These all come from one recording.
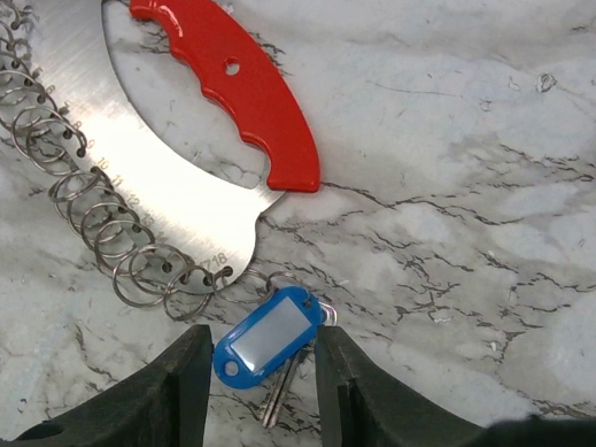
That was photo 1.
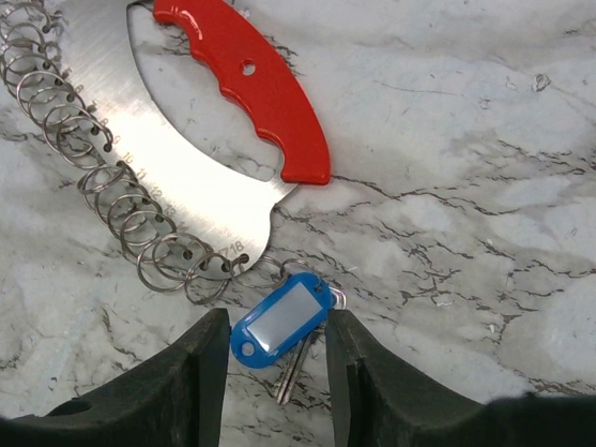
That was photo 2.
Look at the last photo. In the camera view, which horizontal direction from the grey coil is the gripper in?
right
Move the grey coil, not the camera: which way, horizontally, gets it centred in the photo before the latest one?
right
